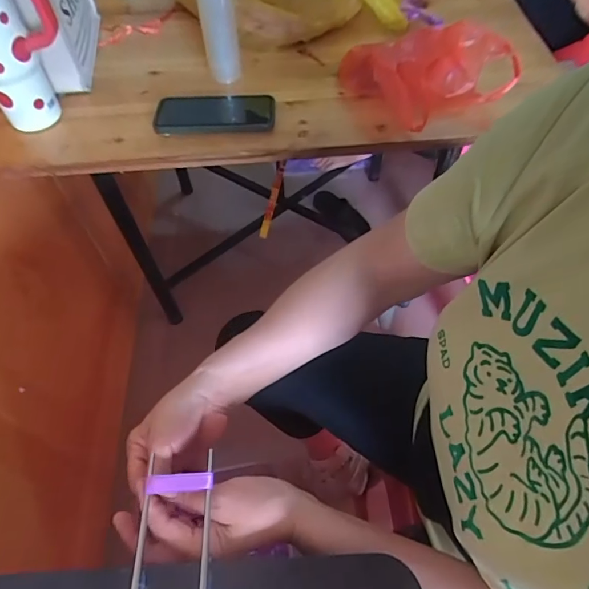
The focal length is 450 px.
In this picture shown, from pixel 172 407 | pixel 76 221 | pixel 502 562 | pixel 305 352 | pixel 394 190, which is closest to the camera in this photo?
pixel 502 562

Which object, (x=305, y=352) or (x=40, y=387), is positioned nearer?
(x=305, y=352)

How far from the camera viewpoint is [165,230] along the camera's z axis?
158.0 centimetres

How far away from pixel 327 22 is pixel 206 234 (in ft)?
3.139

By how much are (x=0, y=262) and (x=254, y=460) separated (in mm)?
627

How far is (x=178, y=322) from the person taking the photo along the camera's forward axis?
1.329 metres

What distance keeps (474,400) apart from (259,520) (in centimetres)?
18.5

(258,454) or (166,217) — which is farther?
(166,217)

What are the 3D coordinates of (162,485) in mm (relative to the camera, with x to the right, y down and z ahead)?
(-102, 148, 346)

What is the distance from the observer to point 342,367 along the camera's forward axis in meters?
0.647

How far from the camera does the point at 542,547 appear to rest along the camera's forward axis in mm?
255

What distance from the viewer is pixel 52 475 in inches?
33.28

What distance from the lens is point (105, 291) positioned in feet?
3.762

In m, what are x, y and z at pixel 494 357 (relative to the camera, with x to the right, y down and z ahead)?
(0.133, 0.042, 0.299)

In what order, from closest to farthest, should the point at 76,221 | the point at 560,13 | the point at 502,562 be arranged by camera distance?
1. the point at 502,562
2. the point at 76,221
3. the point at 560,13

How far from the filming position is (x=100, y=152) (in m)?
0.610

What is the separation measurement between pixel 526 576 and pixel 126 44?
0.880 m

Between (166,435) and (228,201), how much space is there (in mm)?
1255

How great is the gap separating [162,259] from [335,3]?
1029 millimetres

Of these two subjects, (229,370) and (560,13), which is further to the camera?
(560,13)

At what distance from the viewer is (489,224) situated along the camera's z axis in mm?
294

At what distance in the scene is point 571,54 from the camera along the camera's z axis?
1206 mm

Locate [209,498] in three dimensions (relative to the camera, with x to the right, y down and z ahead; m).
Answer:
(-0.066, 0.159, 0.350)
